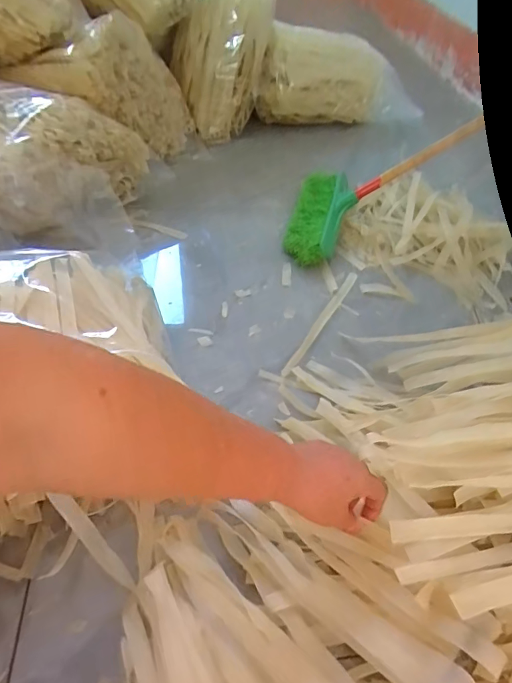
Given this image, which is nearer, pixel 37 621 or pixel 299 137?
pixel 37 621

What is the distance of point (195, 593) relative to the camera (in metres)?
0.418

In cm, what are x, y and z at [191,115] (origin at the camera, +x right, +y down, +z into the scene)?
(-16.3, -57.3, 111.0)

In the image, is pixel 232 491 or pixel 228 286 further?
pixel 228 286

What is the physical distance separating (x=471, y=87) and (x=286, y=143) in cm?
87.0

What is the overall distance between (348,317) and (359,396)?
0.171 m

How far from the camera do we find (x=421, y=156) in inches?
33.02

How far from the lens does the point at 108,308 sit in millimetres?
582

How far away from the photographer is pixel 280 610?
1.374 feet

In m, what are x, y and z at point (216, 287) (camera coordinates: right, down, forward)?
(-0.070, -0.096, 0.781)

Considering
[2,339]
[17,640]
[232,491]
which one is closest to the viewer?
[2,339]

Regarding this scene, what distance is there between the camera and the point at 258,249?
2.817ft

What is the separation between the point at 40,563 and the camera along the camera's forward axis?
0.481 metres

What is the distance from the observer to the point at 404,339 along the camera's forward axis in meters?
0.650

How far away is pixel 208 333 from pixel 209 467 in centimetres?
42.8

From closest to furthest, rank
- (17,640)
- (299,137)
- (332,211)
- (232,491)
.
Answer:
1. (232,491)
2. (17,640)
3. (332,211)
4. (299,137)

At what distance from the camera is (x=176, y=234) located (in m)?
0.874

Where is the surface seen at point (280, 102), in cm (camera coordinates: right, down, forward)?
(6.7, -64.6, 118.6)

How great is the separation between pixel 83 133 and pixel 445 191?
0.765 meters

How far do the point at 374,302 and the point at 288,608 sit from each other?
518mm

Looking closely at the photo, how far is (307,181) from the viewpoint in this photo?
3.268 feet

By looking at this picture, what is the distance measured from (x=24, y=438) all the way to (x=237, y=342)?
0.491m

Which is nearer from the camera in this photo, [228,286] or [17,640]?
[17,640]
